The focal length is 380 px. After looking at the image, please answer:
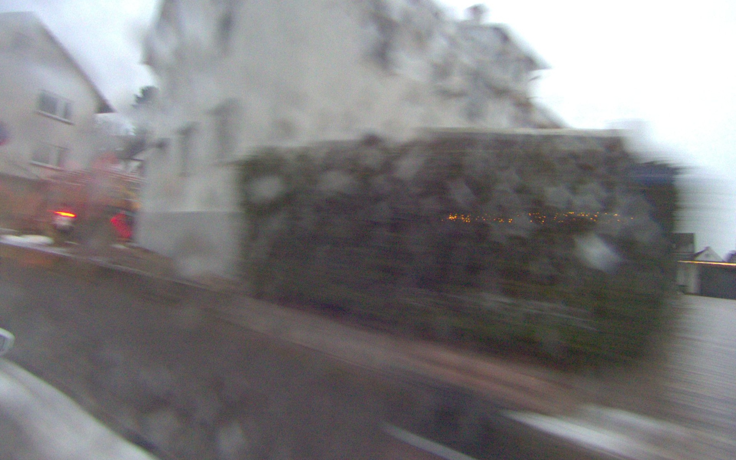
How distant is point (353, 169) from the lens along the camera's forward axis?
436 centimetres

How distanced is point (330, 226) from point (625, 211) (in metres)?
2.97

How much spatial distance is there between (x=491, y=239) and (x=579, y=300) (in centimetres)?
92

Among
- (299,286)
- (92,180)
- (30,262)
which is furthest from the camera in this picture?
(92,180)

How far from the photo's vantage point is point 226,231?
23.9ft

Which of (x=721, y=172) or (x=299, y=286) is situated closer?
(x=721, y=172)

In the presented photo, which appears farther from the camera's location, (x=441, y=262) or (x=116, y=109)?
(x=116, y=109)

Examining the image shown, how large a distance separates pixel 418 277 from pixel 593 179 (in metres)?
1.87

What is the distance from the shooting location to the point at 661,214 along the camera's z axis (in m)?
3.51

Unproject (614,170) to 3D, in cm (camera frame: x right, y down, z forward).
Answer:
(224, -62, 346)

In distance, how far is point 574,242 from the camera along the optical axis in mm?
3399

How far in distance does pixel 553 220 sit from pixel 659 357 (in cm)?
196

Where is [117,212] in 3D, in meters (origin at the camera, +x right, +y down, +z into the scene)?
(-13.03, -1.36, 19.59)

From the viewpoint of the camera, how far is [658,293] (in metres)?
3.75

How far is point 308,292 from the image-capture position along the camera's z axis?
465 centimetres

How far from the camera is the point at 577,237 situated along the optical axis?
3.32 meters

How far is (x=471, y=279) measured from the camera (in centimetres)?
381

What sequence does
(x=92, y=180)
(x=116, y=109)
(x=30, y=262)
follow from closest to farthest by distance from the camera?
(x=30, y=262) < (x=92, y=180) < (x=116, y=109)

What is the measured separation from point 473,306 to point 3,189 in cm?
2768

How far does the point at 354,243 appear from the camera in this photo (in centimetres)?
442

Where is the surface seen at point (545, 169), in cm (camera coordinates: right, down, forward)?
(157, -61, 336)

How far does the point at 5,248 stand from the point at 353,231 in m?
8.88

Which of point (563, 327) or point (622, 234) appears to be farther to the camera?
point (563, 327)
